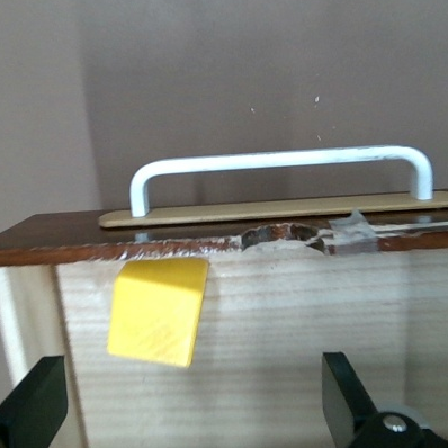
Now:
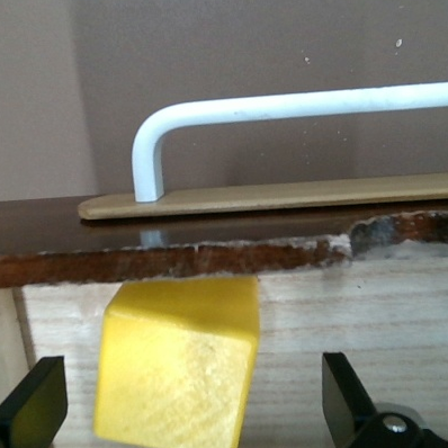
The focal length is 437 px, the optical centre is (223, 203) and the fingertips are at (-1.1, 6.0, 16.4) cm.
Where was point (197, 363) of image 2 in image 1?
[168, 307]
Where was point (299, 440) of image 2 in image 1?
[238, 369]
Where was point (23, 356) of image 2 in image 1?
[57, 314]
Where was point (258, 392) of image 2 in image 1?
[211, 337]
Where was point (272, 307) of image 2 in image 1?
[218, 281]
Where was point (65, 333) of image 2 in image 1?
[85, 299]
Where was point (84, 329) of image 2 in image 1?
[98, 296]
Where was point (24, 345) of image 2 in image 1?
[58, 307]
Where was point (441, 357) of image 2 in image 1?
[326, 313]
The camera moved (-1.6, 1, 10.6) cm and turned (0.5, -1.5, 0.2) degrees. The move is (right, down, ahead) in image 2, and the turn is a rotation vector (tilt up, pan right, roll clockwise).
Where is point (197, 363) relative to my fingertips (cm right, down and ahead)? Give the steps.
In image 1: (168, 307)
Lens distortion: small
With the camera's turn undone = (168, 307) rotated by (-0.5, 1.5, -0.2) degrees = (180, 311)
Parallax in y = 311 - 363 = -52 px
Pixels from centre = 311 - 203 = 108 px
Depth = (focal length · move down - pixels from centre · move ahead) / parallax = (437 · 1 - 108 · 10.6) / (-52) = (437 - 1144.8) / (-52) = -707.8 / (-52) = 13.6 cm
Right of the camera = (x - centre x) · depth / focal length = (197 - 223) · 13.6 / 437 = -0.8 cm
Down from the camera = (y - centre y) · depth / focal length = (363 - 203) · 13.6 / 437 = 5.0 cm
Offset = (right, down, depth) - fingertips = (-0.8, 5.0, 13.6) - (-1.1, 6.0, 16.4) = (0.3, -1.0, -2.8) cm
Between the fingers? maybe
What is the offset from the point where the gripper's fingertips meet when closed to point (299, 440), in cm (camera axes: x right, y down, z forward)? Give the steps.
In image 1: (238, 369)
Lens distortion: small
With the camera's turn undone = (238, 369) rotated by (-0.5, 1.5, -0.2) degrees = (250, 374)
Parallax in y = 374 - 440 = -66 px
Pixels from centre = 374 - 203 = 171 px
Depth = (focal length · move down - pixels from centre · move ahead) / parallax = (437 · 1 - 171 · 10.6) / (-66) = (437 - 1812.6) / (-66) = -1375.6 / (-66) = 20.8 cm
Right of the camera = (x - centre x) · depth / focal length = (299 - 223) · 20.8 / 437 = 3.6 cm
Down from the camera = (y - centre y) · depth / focal length = (440 - 203) · 20.8 / 437 = 11.3 cm
Offset = (right, down, depth) - fingertips = (3.6, 11.3, 20.8) - (-1.1, 6.0, 16.4) = (4.7, 5.3, 4.4) cm
Between the fingers? no
